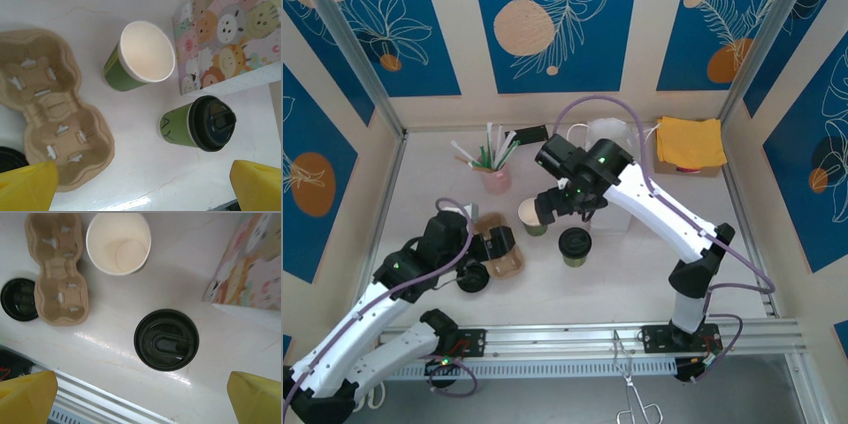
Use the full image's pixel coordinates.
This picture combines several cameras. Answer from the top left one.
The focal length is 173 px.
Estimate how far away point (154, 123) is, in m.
0.350
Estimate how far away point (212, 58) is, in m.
0.330
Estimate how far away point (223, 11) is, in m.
0.305
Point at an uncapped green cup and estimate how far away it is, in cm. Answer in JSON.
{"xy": [140, 58], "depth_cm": 30.6}
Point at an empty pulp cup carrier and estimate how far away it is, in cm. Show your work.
Position in the image: (53, 110)
Edge pixels: (13, 31), (86, 182)
Apparent span = √((86 − 13)² + (182 − 31)²) = 168 px
Actual span ≈ 21.2 cm
Distance = focal length × actual span ÷ apparent span = 173 × 21.2 ÷ 168 = 21.8 cm
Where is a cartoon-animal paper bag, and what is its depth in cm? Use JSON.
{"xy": [228, 39], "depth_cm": 29.7}
